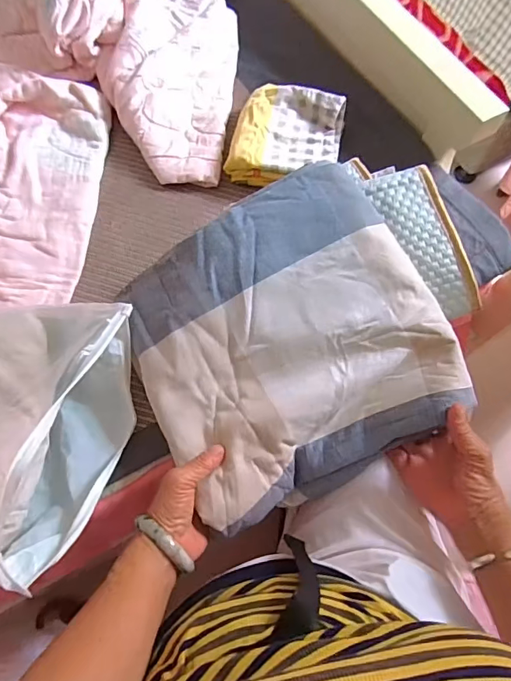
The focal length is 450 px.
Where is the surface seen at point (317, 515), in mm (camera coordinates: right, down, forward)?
(72, 203, 522)

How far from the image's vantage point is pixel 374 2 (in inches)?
24.42

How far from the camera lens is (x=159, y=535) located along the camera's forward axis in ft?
1.34

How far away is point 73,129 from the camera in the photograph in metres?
0.65

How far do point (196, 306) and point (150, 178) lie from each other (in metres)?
0.26

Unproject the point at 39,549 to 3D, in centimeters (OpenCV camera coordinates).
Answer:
(-19.3, 18.6, 40.0)

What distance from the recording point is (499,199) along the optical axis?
128.2 cm

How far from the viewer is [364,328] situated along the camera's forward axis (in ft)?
1.53

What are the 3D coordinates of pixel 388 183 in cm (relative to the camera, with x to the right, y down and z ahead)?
(15.9, -18.8, 53.8)

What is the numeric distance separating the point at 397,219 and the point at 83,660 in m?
0.51

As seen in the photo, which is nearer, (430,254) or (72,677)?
(72,677)

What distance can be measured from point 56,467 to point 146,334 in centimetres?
17.7

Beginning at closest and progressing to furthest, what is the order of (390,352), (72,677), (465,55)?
(72,677) → (390,352) → (465,55)

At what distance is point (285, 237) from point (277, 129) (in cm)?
23.4

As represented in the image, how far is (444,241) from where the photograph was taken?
51.3cm

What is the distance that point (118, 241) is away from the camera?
0.61 m

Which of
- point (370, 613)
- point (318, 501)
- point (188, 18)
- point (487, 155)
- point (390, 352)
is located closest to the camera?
point (370, 613)

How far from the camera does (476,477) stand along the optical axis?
0.43 meters

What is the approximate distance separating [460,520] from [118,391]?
38.4 centimetres

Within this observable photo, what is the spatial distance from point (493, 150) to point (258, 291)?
3.292ft

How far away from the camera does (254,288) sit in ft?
1.58

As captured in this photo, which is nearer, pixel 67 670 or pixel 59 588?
pixel 67 670
